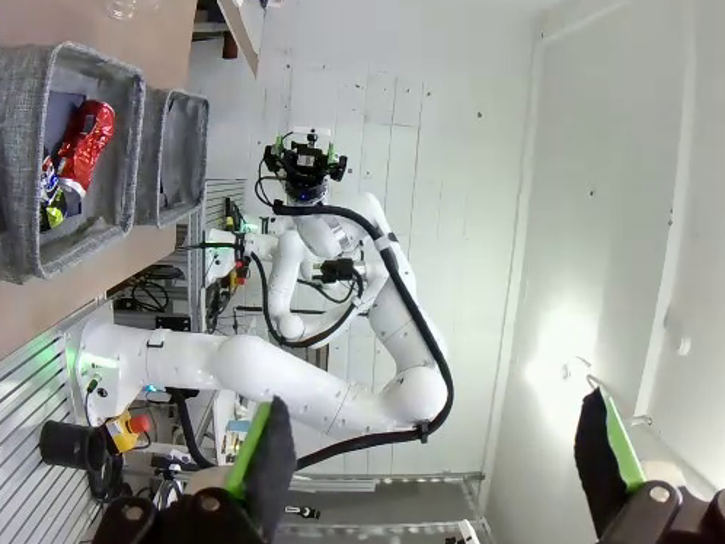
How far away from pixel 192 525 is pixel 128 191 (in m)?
0.663

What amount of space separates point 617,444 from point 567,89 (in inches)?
141.04

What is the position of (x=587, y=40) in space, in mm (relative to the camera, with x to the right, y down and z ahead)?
(1391, -1471, 2894)

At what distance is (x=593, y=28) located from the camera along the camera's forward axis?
9.207ft

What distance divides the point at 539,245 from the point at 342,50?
202.6cm

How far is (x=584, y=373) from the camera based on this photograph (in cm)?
286.3

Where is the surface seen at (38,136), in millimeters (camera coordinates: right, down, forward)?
(-279, -115, 384)

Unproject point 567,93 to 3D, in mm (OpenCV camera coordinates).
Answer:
(1344, -1194, 3197)

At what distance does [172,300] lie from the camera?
2.407 metres

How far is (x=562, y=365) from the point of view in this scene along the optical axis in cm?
315.2

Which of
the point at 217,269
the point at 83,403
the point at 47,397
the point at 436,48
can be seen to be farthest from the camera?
the point at 436,48

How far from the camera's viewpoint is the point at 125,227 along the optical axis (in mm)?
668

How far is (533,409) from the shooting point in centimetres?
355.9

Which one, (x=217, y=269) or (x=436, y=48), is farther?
(x=436, y=48)

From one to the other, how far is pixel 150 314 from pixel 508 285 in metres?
2.805

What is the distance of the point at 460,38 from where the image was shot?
367.4 centimetres

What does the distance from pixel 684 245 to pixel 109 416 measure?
7.324ft

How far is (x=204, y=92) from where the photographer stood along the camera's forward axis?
3.643 metres

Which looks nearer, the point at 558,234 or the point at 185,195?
the point at 185,195

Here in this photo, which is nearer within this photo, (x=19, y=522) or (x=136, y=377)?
(x=19, y=522)

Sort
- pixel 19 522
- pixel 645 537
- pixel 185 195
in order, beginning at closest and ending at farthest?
pixel 645 537 < pixel 19 522 < pixel 185 195

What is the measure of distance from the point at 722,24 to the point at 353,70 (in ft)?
8.570

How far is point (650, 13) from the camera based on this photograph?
218.9 cm
